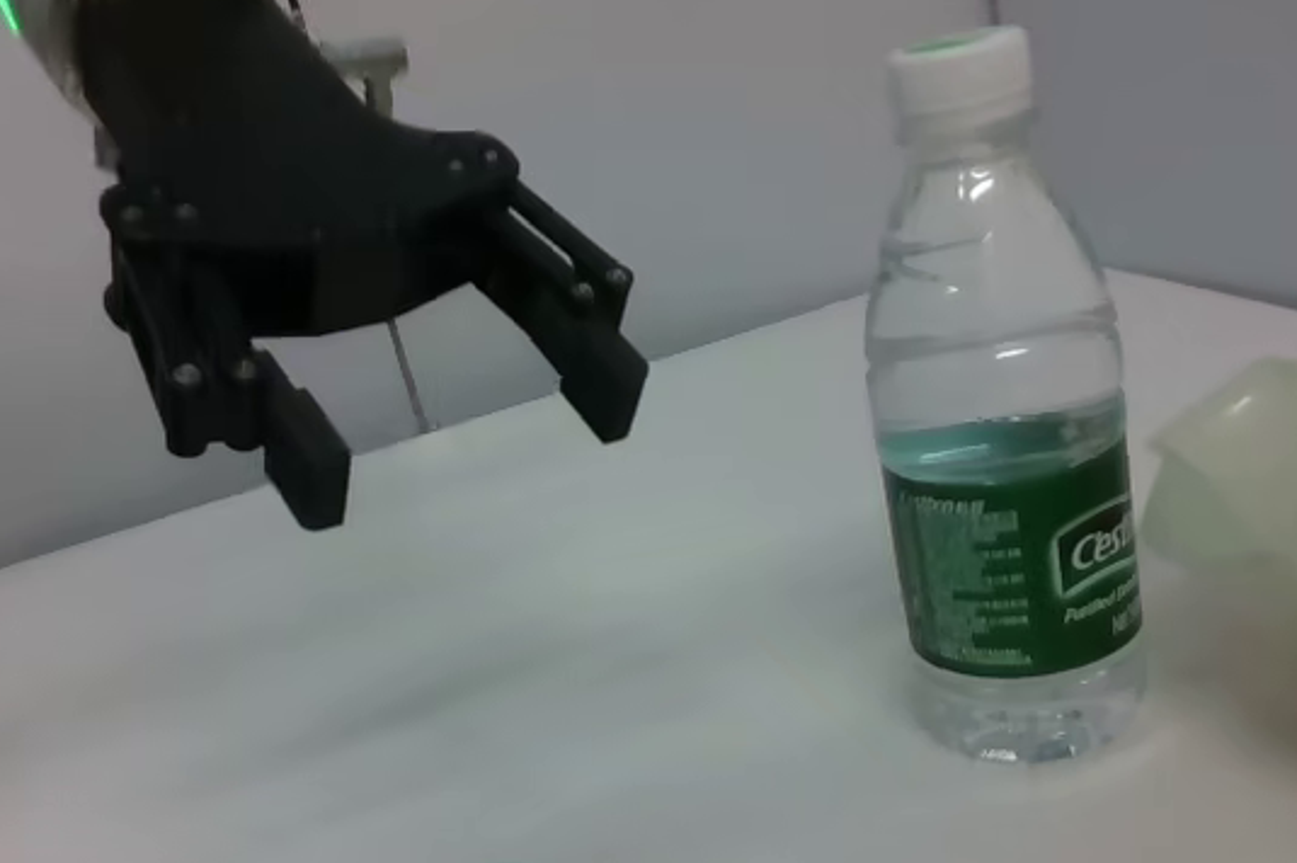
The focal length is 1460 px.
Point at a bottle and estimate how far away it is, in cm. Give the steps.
Position in the image: (992, 328)
Edge pixels: (870, 406), (1121, 387)
Size in pixels = √((1121 - 870)² + (406 - 387)²) = 252 px
Actual size ≈ 5.8 cm
Distance = focal length · actual size / size in pixels = 1460 · 5.8 / 252 = 33.6 cm
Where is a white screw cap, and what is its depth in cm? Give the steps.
Position in the image: (966, 81)
Edge pixels: (894, 95), (1029, 68)
Size in pixels = √((1029 - 894)² + (95 - 68)²) = 138 px
Actual size ≈ 2.9 cm
Distance = focal length · actual size / size in pixels = 1460 · 2.9 / 138 = 30.7 cm
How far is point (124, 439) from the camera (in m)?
0.743
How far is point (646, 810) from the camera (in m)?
0.404
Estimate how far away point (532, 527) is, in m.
0.618
